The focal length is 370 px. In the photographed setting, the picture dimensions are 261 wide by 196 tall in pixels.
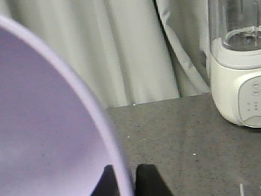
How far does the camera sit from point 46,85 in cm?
14.2

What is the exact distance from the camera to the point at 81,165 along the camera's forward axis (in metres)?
0.149

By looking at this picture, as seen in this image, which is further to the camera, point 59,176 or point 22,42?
point 59,176

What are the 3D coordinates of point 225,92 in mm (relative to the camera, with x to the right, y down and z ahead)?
(210, -12, 818)

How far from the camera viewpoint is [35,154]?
16.0cm

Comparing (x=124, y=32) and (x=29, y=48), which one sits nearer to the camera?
(x=29, y=48)

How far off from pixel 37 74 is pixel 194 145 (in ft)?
2.400

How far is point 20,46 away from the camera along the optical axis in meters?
0.132

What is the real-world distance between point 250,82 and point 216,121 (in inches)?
6.85

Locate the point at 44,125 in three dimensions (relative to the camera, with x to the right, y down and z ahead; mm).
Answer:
(-36, 12, 154)

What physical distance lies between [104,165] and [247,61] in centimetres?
68.3

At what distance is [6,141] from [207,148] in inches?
27.60

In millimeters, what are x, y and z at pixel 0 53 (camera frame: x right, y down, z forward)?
(-49, -16, 138)

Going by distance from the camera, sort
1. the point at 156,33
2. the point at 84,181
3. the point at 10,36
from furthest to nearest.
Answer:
the point at 156,33
the point at 84,181
the point at 10,36

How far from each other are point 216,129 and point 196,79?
183 mm

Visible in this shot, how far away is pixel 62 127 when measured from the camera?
5.90 inches

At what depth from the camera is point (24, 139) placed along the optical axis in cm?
16.0

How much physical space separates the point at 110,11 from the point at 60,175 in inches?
32.15

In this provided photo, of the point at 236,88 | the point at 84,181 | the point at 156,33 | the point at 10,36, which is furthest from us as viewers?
the point at 156,33

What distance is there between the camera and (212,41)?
0.946 m

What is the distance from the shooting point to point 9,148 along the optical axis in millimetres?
163

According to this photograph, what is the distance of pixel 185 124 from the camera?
917 millimetres
